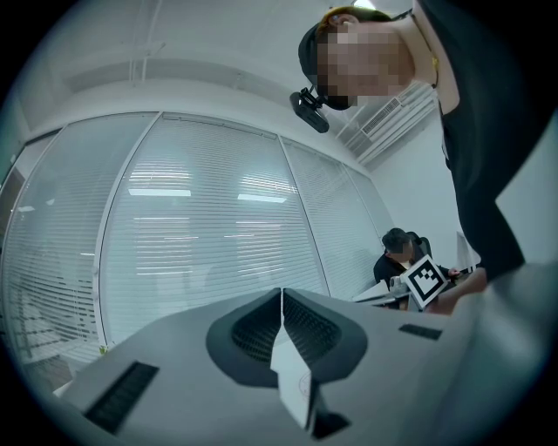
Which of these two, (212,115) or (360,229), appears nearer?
(212,115)

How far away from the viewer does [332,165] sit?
1.51 m

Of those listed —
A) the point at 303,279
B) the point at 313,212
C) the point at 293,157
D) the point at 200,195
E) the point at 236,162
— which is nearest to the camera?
the point at 200,195

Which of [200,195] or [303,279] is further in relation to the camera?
[303,279]

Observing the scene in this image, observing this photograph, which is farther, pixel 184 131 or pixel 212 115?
pixel 212 115

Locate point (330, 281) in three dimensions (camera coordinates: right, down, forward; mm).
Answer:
(315, 364, 736)

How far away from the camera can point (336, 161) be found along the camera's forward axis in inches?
65.98

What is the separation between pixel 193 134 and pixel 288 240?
0.98 m

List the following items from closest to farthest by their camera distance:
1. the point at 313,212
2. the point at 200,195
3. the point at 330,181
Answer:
the point at 200,195, the point at 313,212, the point at 330,181

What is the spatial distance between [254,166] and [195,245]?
63.3 cm

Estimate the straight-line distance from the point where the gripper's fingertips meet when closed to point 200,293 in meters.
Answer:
0.51

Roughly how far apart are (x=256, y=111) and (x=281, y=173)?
1.01m

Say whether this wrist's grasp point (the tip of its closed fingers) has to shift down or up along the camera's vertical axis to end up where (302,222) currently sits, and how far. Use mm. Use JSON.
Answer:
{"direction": "up", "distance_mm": 53}

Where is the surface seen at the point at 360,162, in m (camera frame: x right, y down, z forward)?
(1.681, -1.250, 2.339)

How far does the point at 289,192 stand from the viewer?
911mm

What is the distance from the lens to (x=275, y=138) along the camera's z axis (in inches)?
46.42

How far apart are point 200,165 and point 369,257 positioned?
1.50 meters

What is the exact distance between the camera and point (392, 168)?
6.499 ft

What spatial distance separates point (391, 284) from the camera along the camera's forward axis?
0.665ft

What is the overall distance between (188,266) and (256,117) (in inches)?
59.09

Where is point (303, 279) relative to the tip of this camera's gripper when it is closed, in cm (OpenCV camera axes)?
(12.5, 25.6, 56.7)

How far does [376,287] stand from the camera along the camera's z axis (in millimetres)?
693

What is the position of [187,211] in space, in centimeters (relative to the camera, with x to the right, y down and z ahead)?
(-42.5, -5.3, 53.8)

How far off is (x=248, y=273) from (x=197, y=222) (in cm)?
32.9

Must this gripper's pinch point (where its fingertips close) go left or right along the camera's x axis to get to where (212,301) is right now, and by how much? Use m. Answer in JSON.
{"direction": "left", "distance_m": 0.275}

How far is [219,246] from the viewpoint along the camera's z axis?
0.55 m

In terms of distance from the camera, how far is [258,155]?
3.091 ft
